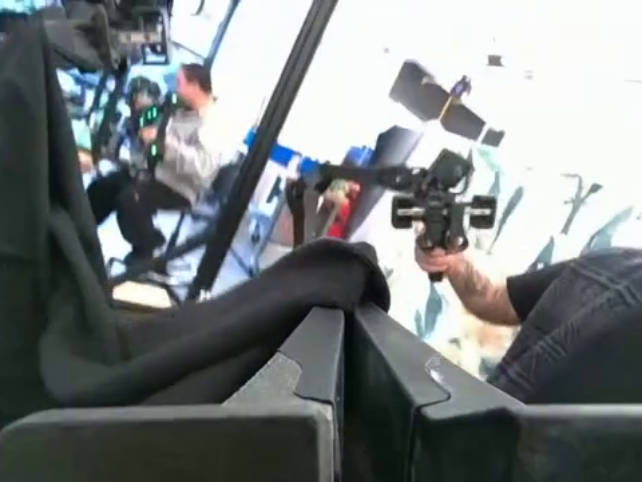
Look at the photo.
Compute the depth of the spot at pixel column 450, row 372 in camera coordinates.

6.8 cm

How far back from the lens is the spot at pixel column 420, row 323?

242.4 cm

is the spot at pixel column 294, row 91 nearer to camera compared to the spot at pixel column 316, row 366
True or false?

false

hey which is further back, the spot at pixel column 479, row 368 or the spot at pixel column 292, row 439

the spot at pixel column 479, row 368

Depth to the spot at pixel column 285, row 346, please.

7.7 cm

